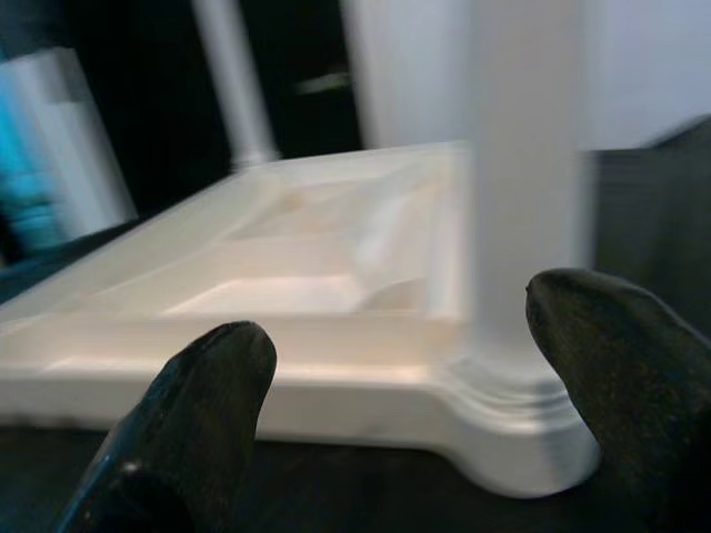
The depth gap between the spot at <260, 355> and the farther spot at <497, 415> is 6 cm.
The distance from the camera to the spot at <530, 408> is 15 cm.
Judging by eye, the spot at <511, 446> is 15 cm from the camera.
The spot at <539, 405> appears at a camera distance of 15 cm.
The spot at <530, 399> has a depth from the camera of 15 cm.
